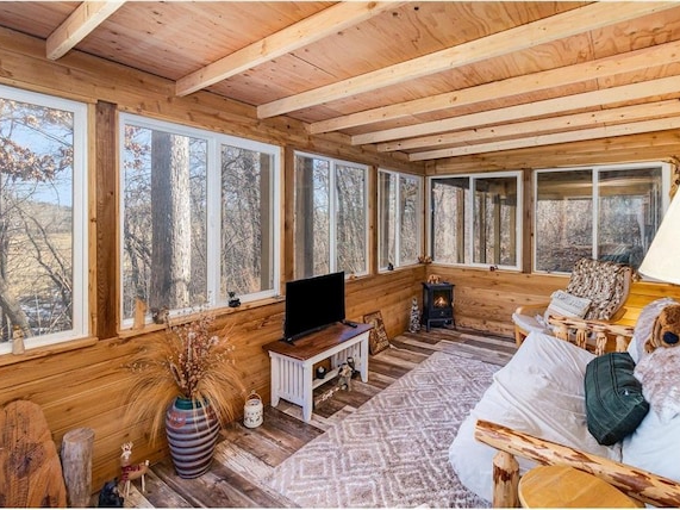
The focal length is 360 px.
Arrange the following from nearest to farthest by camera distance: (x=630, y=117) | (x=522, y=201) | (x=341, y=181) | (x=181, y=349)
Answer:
1. (x=181, y=349)
2. (x=630, y=117)
3. (x=341, y=181)
4. (x=522, y=201)

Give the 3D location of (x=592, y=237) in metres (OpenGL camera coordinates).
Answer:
(3.13, 0.21, -4.45)

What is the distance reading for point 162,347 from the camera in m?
2.47

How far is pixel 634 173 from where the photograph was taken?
13.7 feet

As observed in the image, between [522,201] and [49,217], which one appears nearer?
[49,217]

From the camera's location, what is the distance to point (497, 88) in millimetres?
2469

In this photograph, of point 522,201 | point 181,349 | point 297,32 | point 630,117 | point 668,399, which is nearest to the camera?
point 668,399

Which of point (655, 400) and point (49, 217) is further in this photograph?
point (49, 217)

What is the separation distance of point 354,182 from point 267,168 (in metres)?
1.36

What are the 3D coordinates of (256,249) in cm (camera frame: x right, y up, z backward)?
(-73, 5, -320)

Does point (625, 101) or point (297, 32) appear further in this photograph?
point (625, 101)

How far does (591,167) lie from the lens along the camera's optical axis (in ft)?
14.5

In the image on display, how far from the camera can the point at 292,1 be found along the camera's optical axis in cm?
159

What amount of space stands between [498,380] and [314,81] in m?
2.33

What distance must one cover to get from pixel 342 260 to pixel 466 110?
6.56 ft

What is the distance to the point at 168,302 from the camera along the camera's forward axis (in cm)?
260

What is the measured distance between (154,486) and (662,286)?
5.09m

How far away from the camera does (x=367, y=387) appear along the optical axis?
3.49 m

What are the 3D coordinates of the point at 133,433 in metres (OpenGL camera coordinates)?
(-1.31, -1.13, -2.34)

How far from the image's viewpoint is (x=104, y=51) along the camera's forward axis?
2084 mm

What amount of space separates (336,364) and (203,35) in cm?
294

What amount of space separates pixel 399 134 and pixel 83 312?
300cm

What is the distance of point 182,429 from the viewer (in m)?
2.26
